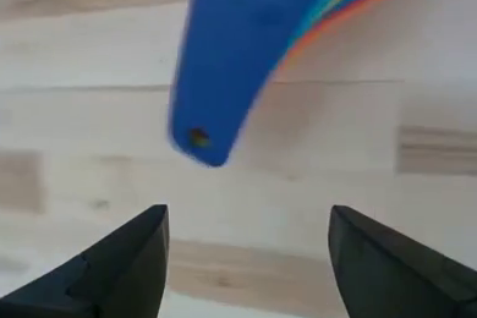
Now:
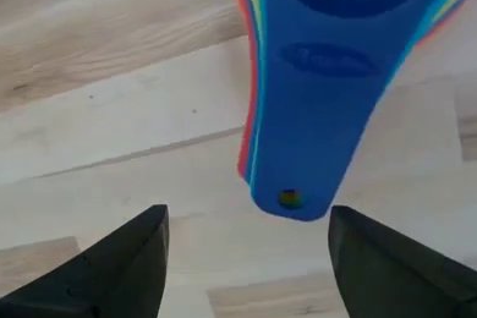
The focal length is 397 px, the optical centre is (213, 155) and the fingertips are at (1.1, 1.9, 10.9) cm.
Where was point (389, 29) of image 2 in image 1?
out of view
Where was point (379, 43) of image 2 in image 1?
out of view
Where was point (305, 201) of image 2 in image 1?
[211, 144]
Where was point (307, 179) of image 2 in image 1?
[213, 120]
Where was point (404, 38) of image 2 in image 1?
out of view
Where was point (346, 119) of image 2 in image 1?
[250, 65]
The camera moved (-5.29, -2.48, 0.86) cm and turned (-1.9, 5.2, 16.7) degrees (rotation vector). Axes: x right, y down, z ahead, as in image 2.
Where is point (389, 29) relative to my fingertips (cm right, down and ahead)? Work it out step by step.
Match in image 1: out of view, so can't triangulate
Estimated depth ≈ 10.4 cm
Right of the camera = (x - centre x) · depth / focal length = (389 - 213) · 10.4 / 397 = 4.6 cm
Down from the camera = (y - centre y) · depth / focal length = (29 - 155) · 10.4 / 397 = -3.3 cm
From the fingertips = (right, down, depth) - fingertips = (4.6, -3.3, 10.4) - (1.1, 1.9, 10.9) = (3.5, -5.2, -0.5) cm
If I closed now, would that point be between the fingertips? no
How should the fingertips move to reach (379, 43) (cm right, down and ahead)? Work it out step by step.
Match in image 1: out of view, so can't triangulate
Estimated depth ≈ 10.6 cm
Right of the camera = (x - centre x) · depth / focal length = (379 - 213) · 10.6 / 397 = 4.4 cm
Down from the camera = (y - centre y) · depth / focal length = (43 - 155) · 10.6 / 397 = -3.0 cm
From the fingertips = (right, down, depth) - fingertips = (4.4, -3.0, 10.6) - (1.1, 1.9, 10.9) = (3.3, -4.9, -0.3) cm
If I closed now, would that point be between the fingertips? no
